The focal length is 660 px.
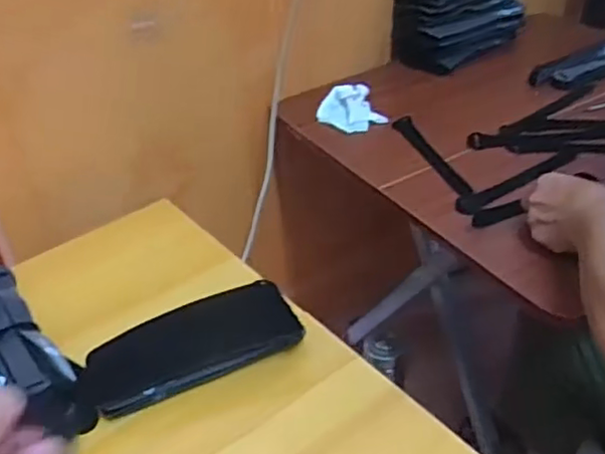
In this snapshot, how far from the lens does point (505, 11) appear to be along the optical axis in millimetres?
1069

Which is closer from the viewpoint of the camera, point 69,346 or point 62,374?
point 62,374

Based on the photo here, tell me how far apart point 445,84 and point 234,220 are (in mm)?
375

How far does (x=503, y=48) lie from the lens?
108.9cm

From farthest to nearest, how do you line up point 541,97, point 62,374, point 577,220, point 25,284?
1. point 541,97
2. point 25,284
3. point 577,220
4. point 62,374

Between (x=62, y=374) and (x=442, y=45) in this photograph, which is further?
(x=442, y=45)

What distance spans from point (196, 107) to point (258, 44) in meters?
0.125

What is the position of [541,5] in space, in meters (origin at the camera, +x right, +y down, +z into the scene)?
(0.446, -0.413, 1.287)

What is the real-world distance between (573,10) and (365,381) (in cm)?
96.9

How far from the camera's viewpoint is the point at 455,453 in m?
0.547

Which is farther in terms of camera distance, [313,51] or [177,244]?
[313,51]

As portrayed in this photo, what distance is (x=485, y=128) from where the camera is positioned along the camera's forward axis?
0.906 m

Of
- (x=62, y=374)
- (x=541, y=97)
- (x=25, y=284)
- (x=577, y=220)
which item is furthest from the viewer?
(x=541, y=97)

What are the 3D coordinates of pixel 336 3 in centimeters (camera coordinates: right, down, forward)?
(4.7, -31.8, 96.7)

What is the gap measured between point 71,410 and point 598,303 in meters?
0.442

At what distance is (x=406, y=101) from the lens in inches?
38.02

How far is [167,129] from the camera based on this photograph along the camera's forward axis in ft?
3.079

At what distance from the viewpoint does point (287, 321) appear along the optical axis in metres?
0.639

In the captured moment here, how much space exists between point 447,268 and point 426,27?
1.217 ft

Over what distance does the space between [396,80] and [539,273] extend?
427 millimetres

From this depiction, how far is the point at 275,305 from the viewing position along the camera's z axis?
25.52 inches

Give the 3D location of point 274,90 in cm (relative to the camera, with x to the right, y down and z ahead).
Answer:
(-4.0, -19.2, 95.0)

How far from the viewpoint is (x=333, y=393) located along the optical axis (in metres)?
0.607
